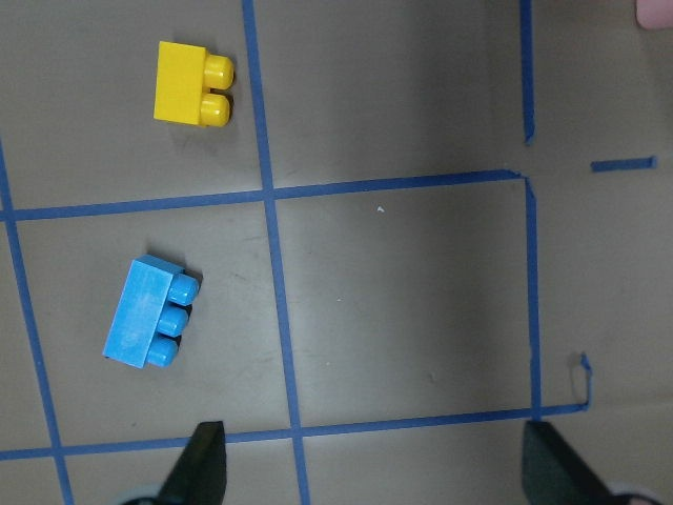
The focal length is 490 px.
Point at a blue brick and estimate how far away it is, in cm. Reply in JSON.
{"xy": [150, 316], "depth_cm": 43.2}
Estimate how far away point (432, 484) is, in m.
0.497
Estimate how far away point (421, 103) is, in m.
0.434
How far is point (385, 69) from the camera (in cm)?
42.9
